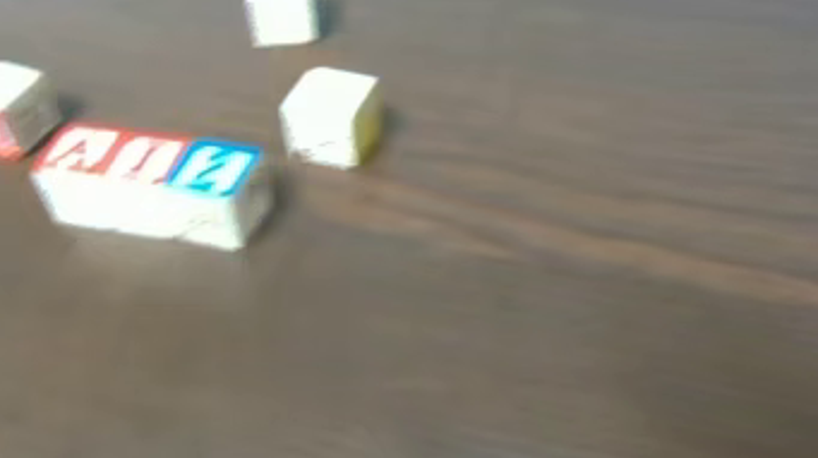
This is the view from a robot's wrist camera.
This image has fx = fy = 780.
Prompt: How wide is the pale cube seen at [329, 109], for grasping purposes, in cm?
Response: 4.5

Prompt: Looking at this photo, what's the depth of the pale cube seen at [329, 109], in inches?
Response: 13.0

